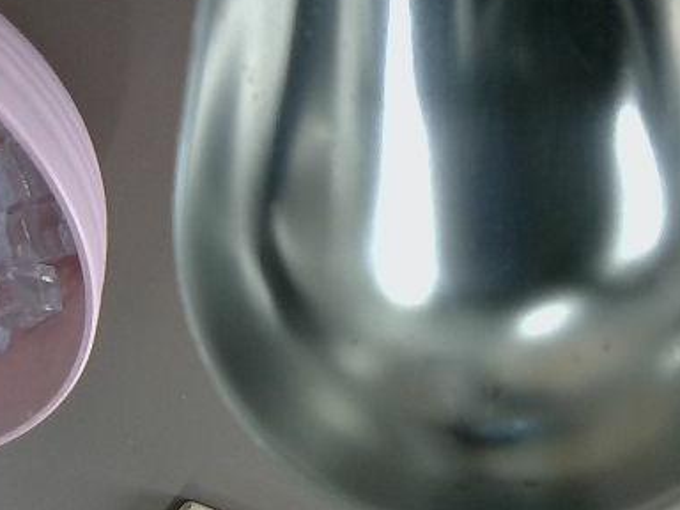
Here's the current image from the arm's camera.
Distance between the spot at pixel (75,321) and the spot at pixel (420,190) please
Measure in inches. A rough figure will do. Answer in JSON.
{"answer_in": 9}
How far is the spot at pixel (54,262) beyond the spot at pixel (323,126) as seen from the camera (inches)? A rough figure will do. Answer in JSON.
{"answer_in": 9}
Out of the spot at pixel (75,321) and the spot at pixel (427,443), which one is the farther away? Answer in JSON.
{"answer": "spot at pixel (75,321)"}
